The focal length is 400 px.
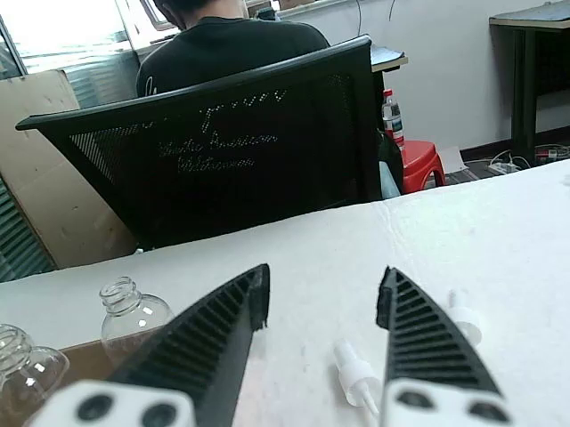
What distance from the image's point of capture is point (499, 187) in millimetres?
454

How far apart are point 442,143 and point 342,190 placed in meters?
2.037

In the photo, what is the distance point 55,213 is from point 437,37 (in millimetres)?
2042

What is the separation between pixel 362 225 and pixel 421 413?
14.80 inches

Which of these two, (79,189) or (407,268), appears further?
(79,189)

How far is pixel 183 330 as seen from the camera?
96mm

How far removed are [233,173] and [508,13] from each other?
2.225 m

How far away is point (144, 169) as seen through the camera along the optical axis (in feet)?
1.946

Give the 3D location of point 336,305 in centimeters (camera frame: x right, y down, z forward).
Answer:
(3.7, 7.8, 34.1)

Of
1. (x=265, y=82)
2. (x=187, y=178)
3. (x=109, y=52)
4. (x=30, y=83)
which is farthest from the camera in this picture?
(x=109, y=52)

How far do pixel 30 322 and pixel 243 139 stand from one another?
33.1 centimetres

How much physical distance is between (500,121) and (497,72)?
29.9 centimetres

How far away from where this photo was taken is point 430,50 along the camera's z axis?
223.0cm

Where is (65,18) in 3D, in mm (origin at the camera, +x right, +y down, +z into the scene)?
(-951, -818, 1678)

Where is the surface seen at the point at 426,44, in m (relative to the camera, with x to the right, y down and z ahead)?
(0.732, -0.933, 2.216)

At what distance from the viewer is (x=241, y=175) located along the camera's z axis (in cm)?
61.5

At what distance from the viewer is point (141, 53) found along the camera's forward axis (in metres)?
2.328

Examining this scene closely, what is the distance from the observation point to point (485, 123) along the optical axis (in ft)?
8.040

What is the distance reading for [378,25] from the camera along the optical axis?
7.090 feet

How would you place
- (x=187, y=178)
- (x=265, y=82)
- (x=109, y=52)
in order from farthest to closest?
(x=109, y=52) → (x=187, y=178) → (x=265, y=82)

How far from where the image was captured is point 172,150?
567 millimetres

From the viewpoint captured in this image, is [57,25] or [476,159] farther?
[476,159]
